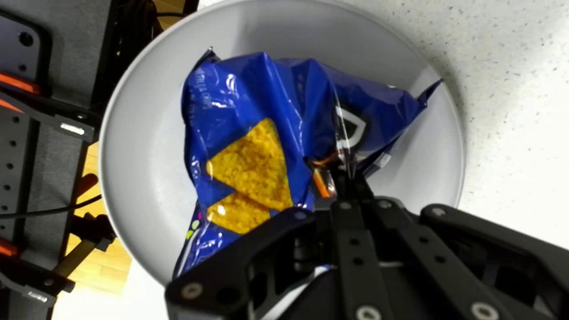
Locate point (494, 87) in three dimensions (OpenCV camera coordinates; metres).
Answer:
(0.148, -0.049, 0.231)

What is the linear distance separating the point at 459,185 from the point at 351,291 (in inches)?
7.86

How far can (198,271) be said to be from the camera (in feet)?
0.300

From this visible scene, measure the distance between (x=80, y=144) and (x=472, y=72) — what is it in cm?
35.7

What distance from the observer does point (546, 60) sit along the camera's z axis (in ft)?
0.738

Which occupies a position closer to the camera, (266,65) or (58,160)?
(266,65)

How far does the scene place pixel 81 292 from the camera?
1.402 m

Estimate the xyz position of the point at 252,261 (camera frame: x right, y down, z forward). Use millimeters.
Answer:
(-10, 31, 97)

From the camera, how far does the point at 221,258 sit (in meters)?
0.096

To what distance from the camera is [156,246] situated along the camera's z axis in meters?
0.265

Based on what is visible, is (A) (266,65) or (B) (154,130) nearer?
(A) (266,65)

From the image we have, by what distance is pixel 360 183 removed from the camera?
0.150 metres

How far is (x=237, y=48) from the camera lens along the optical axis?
214 millimetres

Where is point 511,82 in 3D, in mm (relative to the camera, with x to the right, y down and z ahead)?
(159, -53, 230)

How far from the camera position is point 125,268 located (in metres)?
1.359

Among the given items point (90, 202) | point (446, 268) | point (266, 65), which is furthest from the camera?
point (90, 202)

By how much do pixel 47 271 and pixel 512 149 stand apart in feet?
1.526

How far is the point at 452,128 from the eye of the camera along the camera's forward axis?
22.8 centimetres

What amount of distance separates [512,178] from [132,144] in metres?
0.293

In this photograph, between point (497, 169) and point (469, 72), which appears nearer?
point (469, 72)

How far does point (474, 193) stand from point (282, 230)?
214 millimetres

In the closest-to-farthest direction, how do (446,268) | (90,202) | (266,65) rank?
(446,268) < (266,65) < (90,202)

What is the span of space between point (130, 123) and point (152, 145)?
0.070 feet
